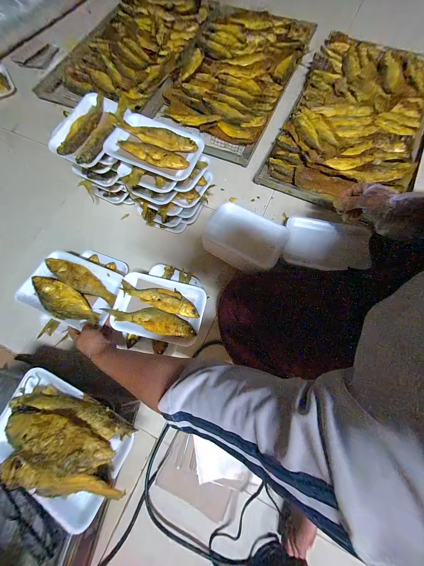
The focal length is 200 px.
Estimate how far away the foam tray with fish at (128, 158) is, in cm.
43.3
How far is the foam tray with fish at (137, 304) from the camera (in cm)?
44.1
